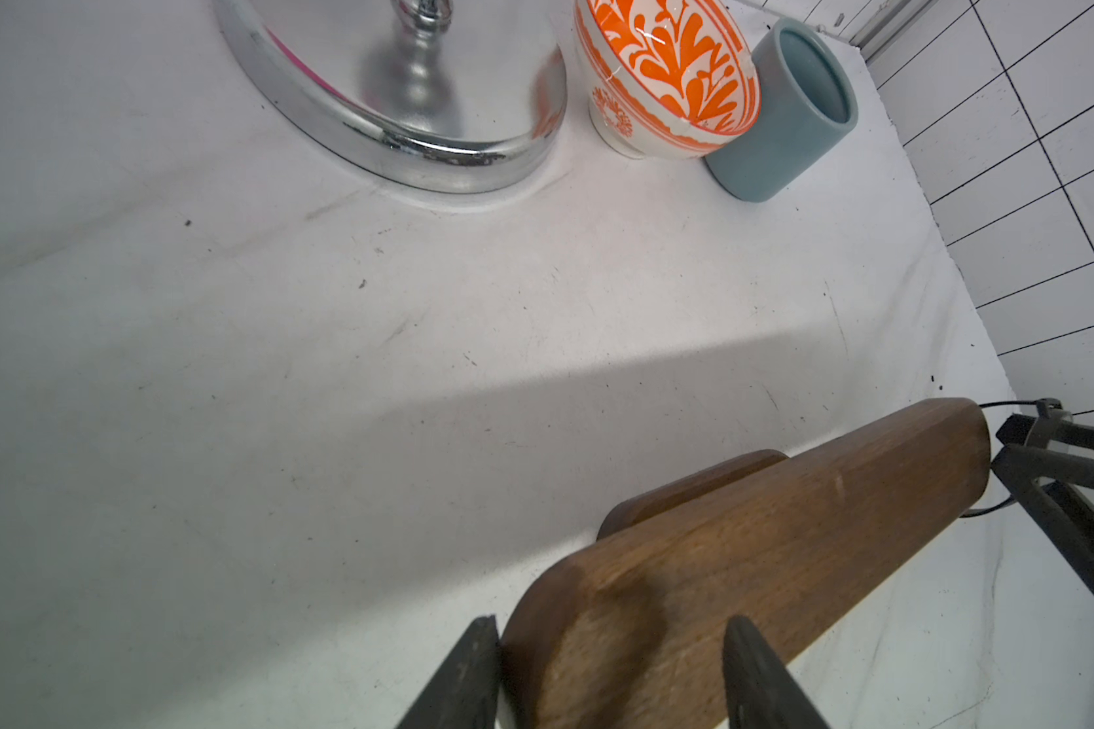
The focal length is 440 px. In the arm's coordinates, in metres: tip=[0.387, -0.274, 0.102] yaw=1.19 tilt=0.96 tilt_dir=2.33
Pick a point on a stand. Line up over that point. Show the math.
Stand: at (768, 536)
Where the gripper would land: (603, 636)
Offset right in the image ≈ 0.052 m
Offset up in the image ≈ 0.021 m
Image right, in the arm's axes = (cos(yaw), sin(yaw)) = (cos(1.19), sin(1.19)) = (0.372, 0.928)
Image up, in the arm's axes = (-sin(yaw), cos(yaw)) = (-0.928, 0.372)
Move = offset right × image right + offset up × image up = 0.052 × (0.372, 0.928) + 0.021 × (-0.928, 0.372) = (0.000, 0.056) m
Goal = tip + move = (0.387, -0.274) + (0.000, 0.056) = (0.387, -0.218) m
Length of the move = √(0.000² + 0.056²) = 0.056 m
Already lined up (within 0.02 m)? 0.056 ≥ 0.02, so no
